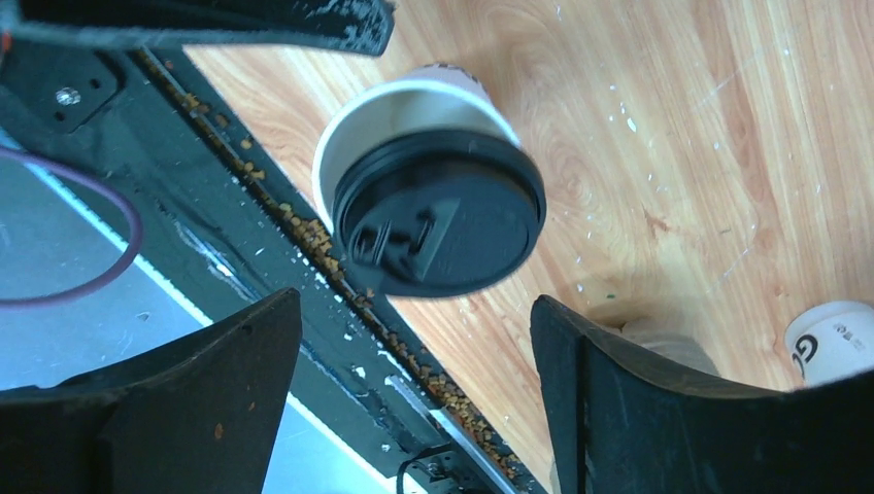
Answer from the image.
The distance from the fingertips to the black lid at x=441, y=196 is 39 mm.
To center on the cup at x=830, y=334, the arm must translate right.
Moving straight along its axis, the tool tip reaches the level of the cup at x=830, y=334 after 64 mm.
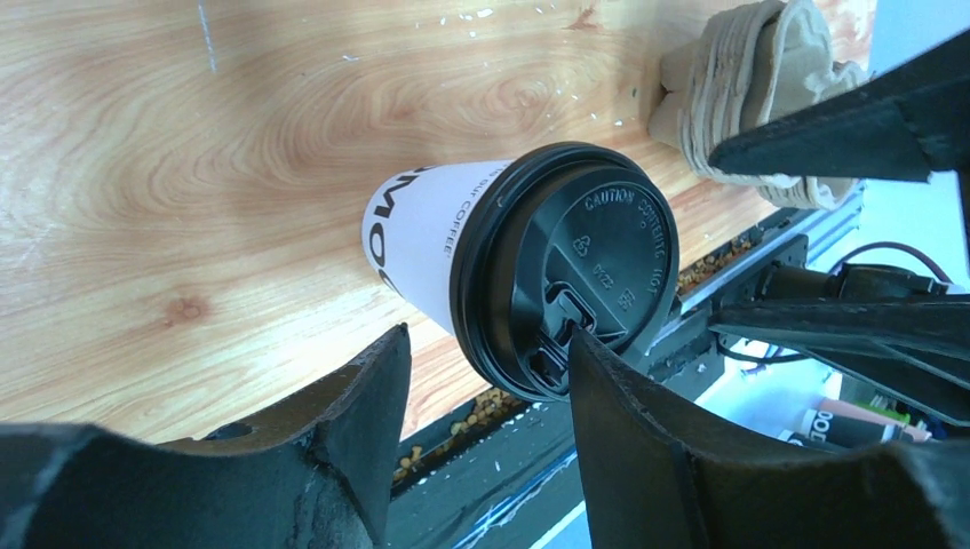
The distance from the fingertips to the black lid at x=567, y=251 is 36 mm.
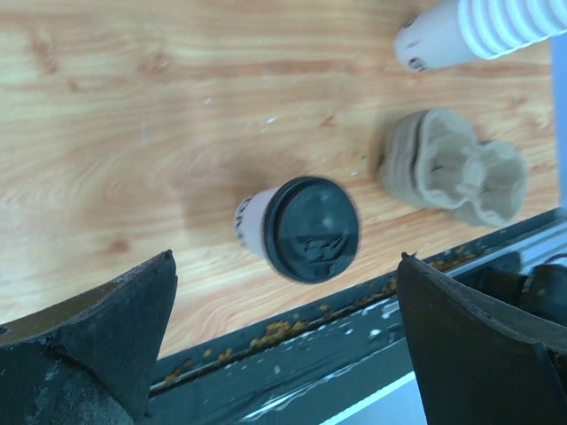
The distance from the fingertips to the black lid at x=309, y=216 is 157 mm.
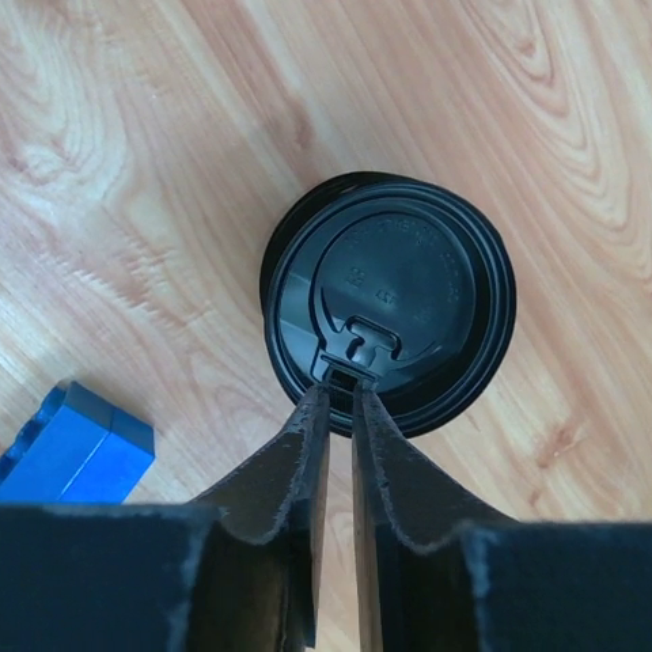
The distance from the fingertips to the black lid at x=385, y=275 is 70 mm.
